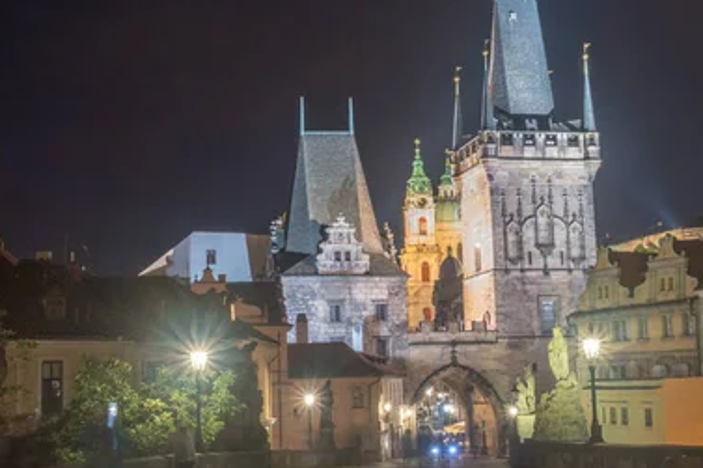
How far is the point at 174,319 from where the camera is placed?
181 feet

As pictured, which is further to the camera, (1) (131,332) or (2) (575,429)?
(1) (131,332)

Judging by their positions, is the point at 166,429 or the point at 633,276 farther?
the point at 633,276

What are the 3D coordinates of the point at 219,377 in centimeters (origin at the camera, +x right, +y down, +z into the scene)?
(-350, 380, 3781)

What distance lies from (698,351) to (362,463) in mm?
20073

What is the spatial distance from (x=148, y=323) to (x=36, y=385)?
674 cm

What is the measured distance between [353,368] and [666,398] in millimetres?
20675

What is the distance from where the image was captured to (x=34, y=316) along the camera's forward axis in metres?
49.4

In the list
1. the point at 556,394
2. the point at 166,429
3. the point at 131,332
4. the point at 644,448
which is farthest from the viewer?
the point at 131,332

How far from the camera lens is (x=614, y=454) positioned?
2607 cm

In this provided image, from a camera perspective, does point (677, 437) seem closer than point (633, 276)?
Yes

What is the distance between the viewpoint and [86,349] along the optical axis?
49454mm

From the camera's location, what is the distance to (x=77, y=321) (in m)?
50.7

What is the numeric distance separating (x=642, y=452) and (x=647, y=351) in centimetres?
4655

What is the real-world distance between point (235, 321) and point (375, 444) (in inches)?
723

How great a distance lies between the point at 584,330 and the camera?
253 feet

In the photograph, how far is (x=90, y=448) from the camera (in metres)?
14.7

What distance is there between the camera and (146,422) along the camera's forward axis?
2970 centimetres

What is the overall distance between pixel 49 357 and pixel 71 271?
23.7 feet

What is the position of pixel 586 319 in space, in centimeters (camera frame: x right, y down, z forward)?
(1285, 470, 7713)

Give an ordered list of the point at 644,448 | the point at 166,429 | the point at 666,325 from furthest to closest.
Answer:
the point at 666,325 > the point at 166,429 > the point at 644,448

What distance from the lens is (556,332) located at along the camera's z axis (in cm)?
4484

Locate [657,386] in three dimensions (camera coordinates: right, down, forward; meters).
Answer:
(13.40, 6.71, 61.77)
